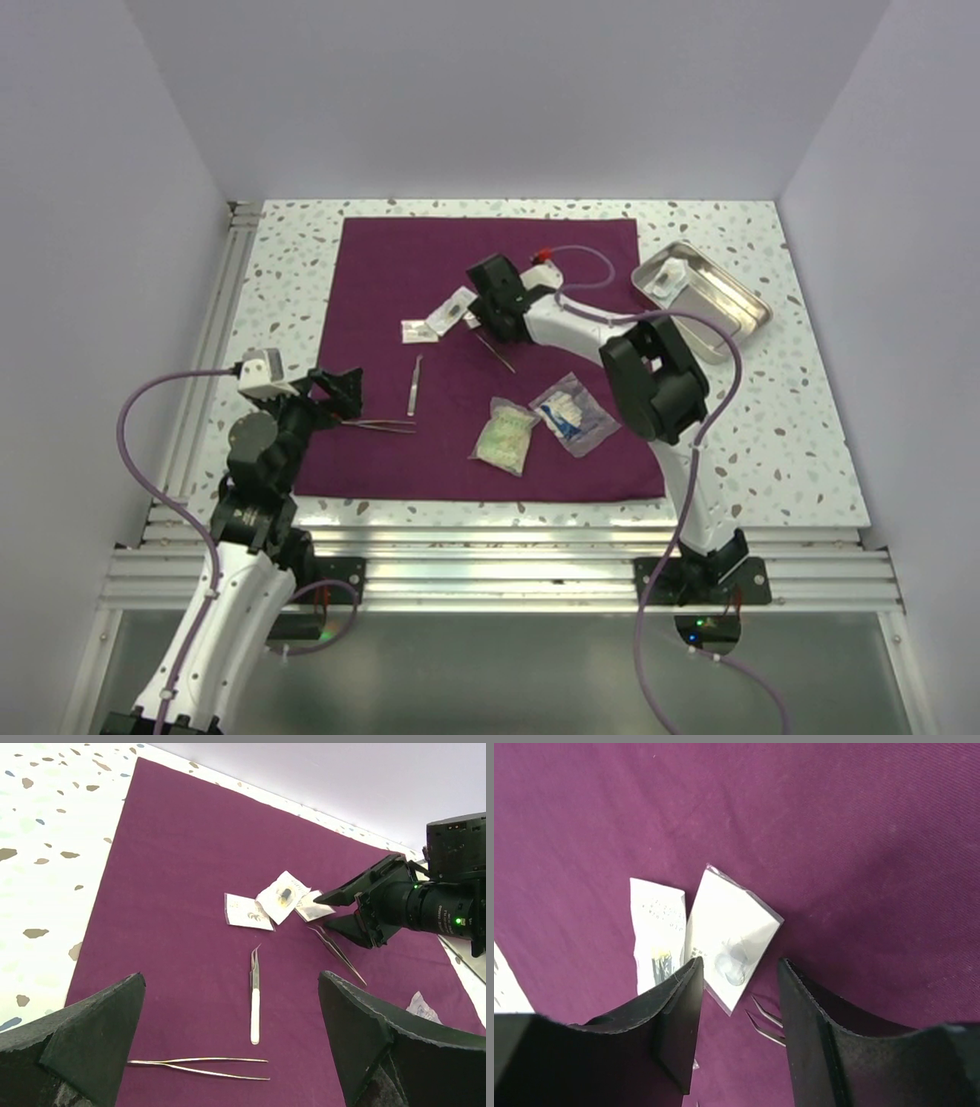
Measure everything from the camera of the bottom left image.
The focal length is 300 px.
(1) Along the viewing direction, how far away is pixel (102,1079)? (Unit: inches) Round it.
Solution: 4
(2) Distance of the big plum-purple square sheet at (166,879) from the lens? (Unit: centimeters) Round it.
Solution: 37
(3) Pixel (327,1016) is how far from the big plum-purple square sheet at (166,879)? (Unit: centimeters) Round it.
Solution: 30
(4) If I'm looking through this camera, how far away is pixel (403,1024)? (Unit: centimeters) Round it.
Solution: 8
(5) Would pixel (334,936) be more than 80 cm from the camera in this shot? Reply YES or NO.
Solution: NO
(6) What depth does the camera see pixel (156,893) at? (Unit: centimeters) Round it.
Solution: 36
